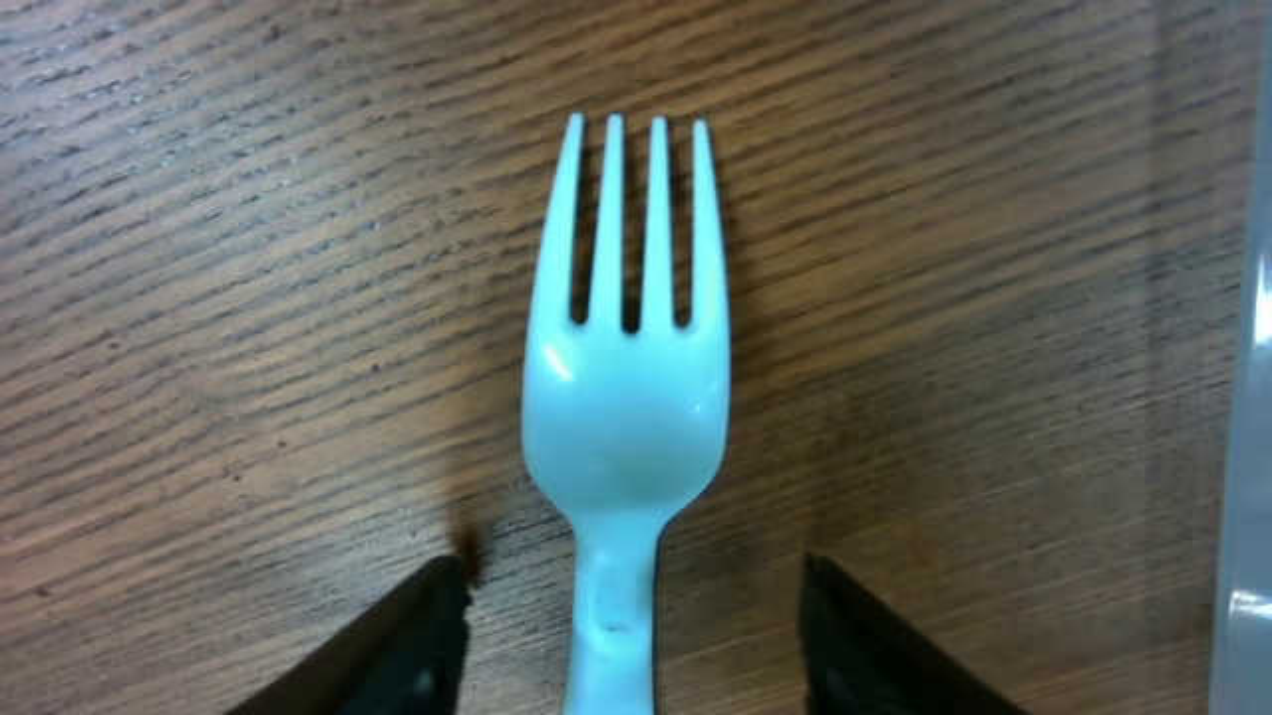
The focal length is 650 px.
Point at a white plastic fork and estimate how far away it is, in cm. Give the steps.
Position in the image: (625, 394)
Endpoints: (523, 415), (726, 415)
Size in pixels = 726 − 523 = 203 px
True size ≈ 2.5 cm
Depth = focal length × true size ÷ size in pixels = 650 × 2.5 ÷ 203 = 8.0 cm
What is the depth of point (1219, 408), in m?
0.098
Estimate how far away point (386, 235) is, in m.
0.080
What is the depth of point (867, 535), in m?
0.104
